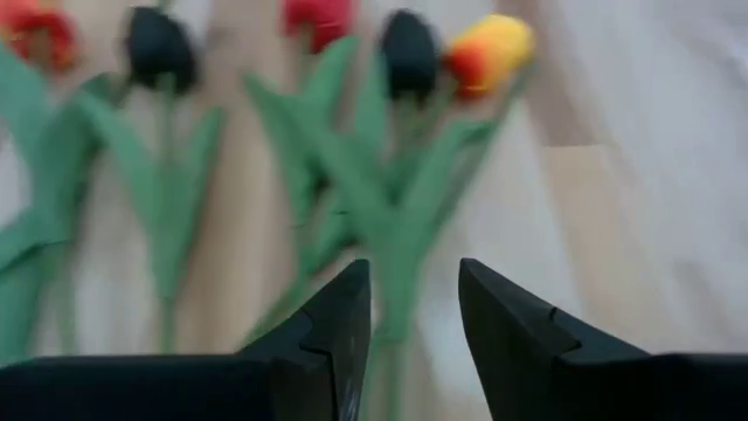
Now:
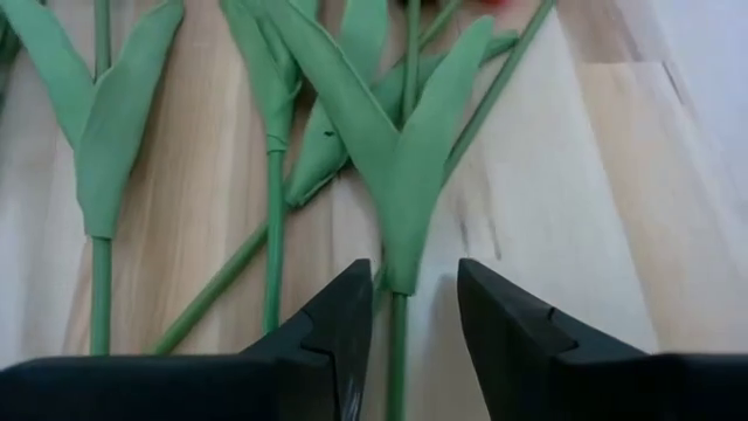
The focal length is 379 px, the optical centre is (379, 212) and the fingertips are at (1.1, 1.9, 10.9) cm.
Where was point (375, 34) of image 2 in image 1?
[375, 132]
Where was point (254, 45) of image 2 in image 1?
[283, 140]
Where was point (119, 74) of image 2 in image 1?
[180, 166]
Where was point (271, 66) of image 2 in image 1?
[296, 160]
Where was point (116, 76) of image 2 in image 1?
[177, 167]
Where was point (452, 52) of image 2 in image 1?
[437, 142]
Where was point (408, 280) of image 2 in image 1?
[402, 328]
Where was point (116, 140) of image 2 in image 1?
[177, 220]
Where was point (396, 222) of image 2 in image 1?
[393, 281]
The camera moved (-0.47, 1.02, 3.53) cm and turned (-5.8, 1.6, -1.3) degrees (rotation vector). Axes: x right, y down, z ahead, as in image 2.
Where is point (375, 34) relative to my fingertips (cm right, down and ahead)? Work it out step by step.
Match in image 1: (375, 132)
Lens distortion: small
Without the rotation = (375, 132) rotated by (5.8, -1.6, 1.3) degrees = (366, 91)
Disparity in y = 91 - 34 = 57 px
Pixels from centre = 91 - 212 = -121 px
Depth = (focal length * move down - pixels from centre * move ahead) / disparity = (379 * 1.02 - (-121) * 3.53) / 57 = (386.58 - (-427.13)) / 57 = 813.71 / 57 = 14.3 cm
Right of the camera = (x - centre x) * depth / focal length = (375 - 379) * 14.3 / 379 = -0.2 cm
Down from the camera = (y - centre y) * depth / focal length = (34 - 212) * 14.3 / 379 = -6.7 cm
Offset = (right, down, depth) - fingertips = (-0.2, -6.7, 14.3) - (1.1, 1.9, 10.9) = (-1.3, -8.6, 3.4) cm
Between the fingers? no
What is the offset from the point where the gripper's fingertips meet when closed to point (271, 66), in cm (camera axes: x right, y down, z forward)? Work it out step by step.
Match in image 1: (296, 160)
Lens distortion: small
Without the rotation = (296, 160) rotated by (5.8, -1.6, 1.3) degrees = (285, 118)
Disparity in y = 118 - 66 = 52 px
Pixels from centre = 118 - 212 = -94 px
Depth = (focal length * move down - pixels from centre * move ahead) / disparity = (379 * 1.02 - (-94) * 3.53) / 52 = (386.58 - (-331.82)) / 52 = 718.4 / 52 = 13.8 cm
Right of the camera = (x - centre x) * depth / focal length = (271 - 379) * 13.8 / 379 = -3.9 cm
Down from the camera = (y - centre y) * depth / focal length = (66 - 212) * 13.8 / 379 = -5.3 cm
Offset = (right, down, depth) - fingertips = (-3.9, -5.3, 13.8) - (1.1, 1.9, 10.9) = (-5.0, -7.2, 2.9) cm
Between the fingers? no
